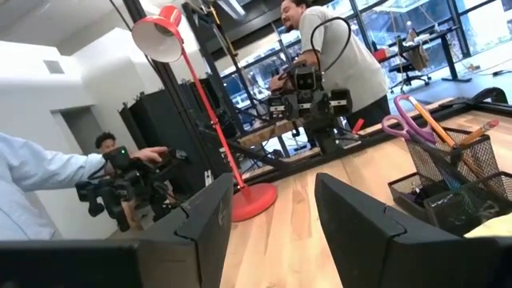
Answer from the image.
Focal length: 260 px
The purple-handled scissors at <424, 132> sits 0.370 meters from the gripper's fingertips.
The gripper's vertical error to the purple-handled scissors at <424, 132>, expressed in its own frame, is 0.065 meters down.
